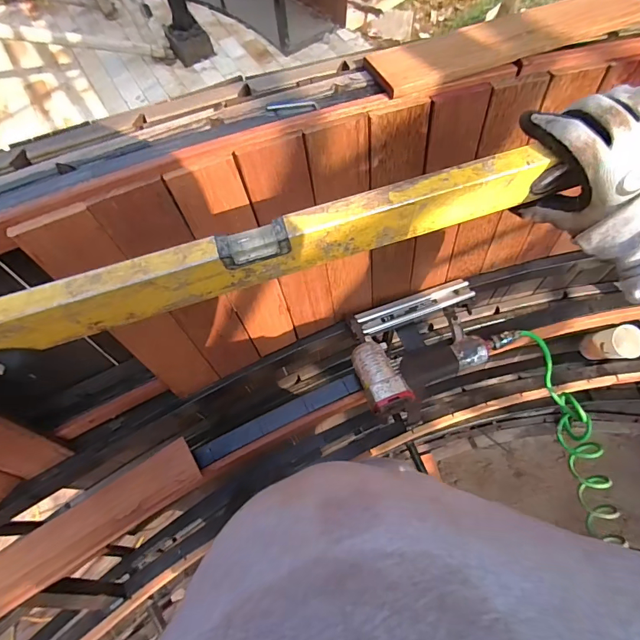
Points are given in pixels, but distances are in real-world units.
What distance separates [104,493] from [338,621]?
0.452 metres

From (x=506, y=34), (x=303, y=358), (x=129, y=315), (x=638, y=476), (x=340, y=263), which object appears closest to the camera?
(x=129, y=315)

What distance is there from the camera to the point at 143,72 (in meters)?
2.117

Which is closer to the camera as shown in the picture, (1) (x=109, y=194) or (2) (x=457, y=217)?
(2) (x=457, y=217)

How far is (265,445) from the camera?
23.31 inches

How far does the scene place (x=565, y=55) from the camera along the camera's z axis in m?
0.401

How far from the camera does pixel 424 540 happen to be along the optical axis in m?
0.245

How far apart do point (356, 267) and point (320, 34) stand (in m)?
2.278

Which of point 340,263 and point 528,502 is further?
point 528,502

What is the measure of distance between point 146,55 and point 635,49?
2.332 meters

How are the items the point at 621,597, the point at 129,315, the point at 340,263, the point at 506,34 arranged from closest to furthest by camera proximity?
the point at 621,597
the point at 129,315
the point at 506,34
the point at 340,263

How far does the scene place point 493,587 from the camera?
199 millimetres

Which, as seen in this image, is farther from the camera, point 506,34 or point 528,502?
point 528,502

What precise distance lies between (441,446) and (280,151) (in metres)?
1.153

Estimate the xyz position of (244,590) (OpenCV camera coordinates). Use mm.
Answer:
(-45, 165, 255)

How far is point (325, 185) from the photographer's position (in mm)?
433

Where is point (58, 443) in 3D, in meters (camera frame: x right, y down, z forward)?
(-0.352, 0.167, 0.576)

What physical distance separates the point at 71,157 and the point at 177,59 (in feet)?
7.307

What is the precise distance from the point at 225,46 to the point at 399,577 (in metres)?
2.620

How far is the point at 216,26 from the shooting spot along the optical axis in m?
2.245

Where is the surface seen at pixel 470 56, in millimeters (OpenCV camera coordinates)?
(155, -270, 396)

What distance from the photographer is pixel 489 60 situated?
1.293ft

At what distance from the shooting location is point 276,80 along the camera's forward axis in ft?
1.371
